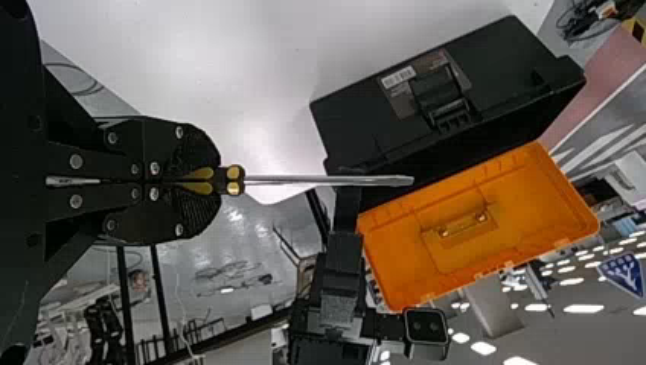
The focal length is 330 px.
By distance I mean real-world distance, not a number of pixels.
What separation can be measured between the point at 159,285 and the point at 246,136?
203.0cm

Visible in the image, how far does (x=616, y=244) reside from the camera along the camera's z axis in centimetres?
675.3

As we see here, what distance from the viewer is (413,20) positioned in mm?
428

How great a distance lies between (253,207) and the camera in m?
2.66

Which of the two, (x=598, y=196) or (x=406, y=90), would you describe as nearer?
(x=406, y=90)

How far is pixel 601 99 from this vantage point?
338.7cm

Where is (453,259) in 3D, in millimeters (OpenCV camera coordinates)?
(225, 136, 569)

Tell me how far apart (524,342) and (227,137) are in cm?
672.7

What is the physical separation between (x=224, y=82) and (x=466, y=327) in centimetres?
760.0

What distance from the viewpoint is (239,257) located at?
3785mm

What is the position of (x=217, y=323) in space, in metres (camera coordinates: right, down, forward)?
(-2.229, 3.001, 6.920)

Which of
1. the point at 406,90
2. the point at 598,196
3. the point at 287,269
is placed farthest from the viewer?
the point at 598,196

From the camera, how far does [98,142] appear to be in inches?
4.47

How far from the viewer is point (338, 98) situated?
0.49 m

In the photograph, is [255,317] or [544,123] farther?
[255,317]

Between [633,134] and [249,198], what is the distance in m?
6.26

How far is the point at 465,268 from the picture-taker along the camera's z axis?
557mm
